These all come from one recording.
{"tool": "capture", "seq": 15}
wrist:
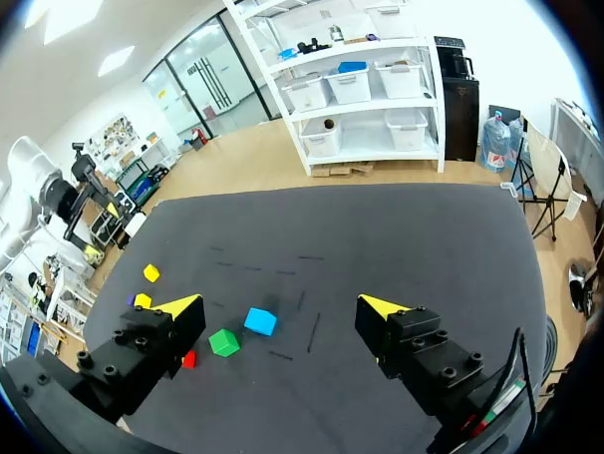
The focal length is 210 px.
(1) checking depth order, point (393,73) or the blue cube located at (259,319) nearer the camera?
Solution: The blue cube located at (259,319)
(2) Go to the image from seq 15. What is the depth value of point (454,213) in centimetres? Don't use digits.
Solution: Thirty centimetres
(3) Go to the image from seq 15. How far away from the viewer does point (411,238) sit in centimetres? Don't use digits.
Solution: Thirty centimetres
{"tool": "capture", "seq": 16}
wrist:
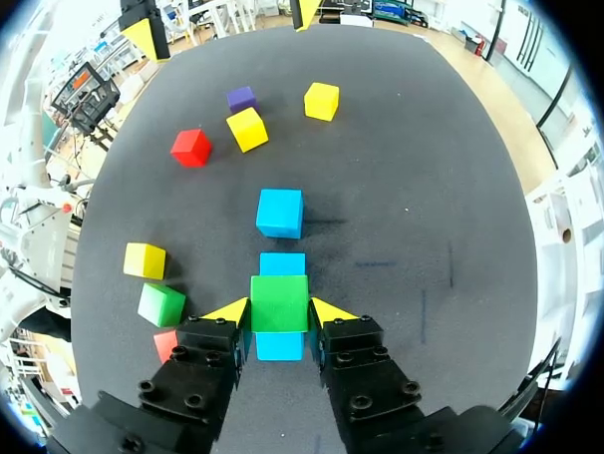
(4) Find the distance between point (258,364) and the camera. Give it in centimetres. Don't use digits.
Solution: Fourteen centimetres
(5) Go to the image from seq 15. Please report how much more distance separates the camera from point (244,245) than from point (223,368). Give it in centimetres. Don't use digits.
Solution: Sixteen centimetres
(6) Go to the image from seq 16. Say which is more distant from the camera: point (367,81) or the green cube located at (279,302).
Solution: Point (367,81)
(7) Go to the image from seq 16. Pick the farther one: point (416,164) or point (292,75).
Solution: Point (292,75)
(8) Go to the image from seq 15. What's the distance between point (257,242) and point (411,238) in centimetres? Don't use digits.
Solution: Twenty-eight centimetres
